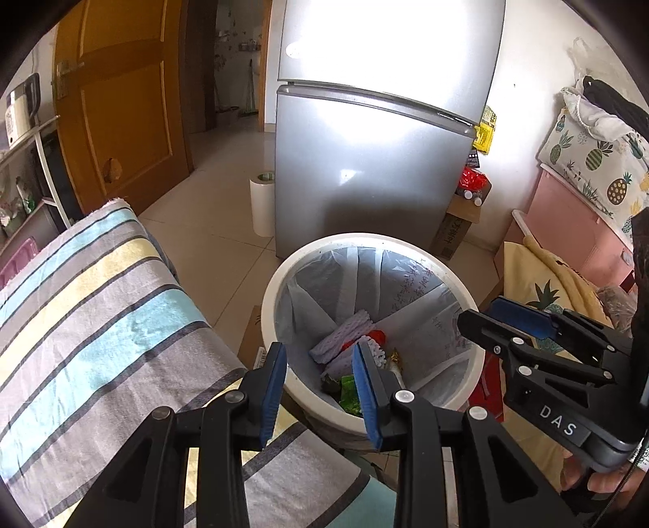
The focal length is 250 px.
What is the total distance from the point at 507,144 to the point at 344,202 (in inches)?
32.83

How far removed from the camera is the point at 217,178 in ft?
4.436

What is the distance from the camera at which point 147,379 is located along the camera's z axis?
130 mm

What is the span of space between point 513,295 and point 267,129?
2470 mm

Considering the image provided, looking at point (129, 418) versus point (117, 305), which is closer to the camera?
point (129, 418)

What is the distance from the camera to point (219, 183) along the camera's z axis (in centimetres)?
131.1

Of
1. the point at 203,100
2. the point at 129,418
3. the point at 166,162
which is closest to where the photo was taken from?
the point at 129,418

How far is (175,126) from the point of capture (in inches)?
41.27

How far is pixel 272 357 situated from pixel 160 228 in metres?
1.215

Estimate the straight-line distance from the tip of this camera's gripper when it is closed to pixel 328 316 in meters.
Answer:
0.252

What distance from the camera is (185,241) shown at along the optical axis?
95.6 centimetres

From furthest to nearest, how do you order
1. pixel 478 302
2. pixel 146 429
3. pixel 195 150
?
1. pixel 195 150
2. pixel 478 302
3. pixel 146 429

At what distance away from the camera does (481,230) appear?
107.1 centimetres

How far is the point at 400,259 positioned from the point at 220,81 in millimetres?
3190

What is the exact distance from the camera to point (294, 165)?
60.1cm

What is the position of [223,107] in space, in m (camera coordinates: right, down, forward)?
(-1.199, -2.142, 2.299)

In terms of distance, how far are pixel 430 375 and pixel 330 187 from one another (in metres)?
0.507

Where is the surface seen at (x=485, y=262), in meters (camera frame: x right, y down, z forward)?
(0.828, -0.110, 1.063)

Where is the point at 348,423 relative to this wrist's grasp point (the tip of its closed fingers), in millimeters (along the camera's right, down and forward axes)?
(20, 71, 38)

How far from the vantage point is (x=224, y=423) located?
0.201 feet

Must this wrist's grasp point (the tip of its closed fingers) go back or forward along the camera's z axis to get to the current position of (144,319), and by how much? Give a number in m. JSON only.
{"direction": "forward", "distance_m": 0.029}

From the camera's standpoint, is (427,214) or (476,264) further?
(476,264)

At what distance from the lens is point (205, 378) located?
0.140 meters

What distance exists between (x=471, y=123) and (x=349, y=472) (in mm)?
620

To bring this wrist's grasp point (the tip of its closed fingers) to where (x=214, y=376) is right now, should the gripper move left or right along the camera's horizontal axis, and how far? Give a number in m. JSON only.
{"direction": "left", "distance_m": 0.069}

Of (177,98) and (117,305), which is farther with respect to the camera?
(177,98)

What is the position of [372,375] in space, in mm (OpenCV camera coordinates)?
(20, 35, 91)
